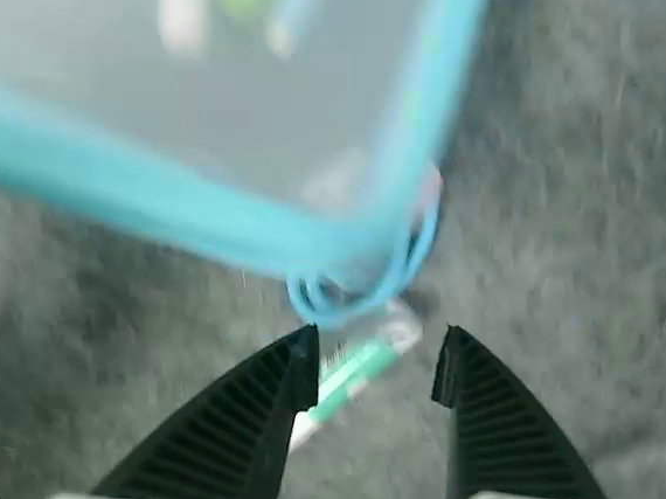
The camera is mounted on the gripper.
**What depth does the camera see pixel <472, 254> at?**
21.8 cm

**Say the depth of pixel <286, 171>.**
21.0 cm

**Pixel <137, 248> from pixel <392, 385>, distance?**
12.6 cm

**please estimate depth for pixel <394, 330>**
21.8 cm

**Between pixel <286, 171> and pixel <314, 127>, how far is it?**
2.0 cm

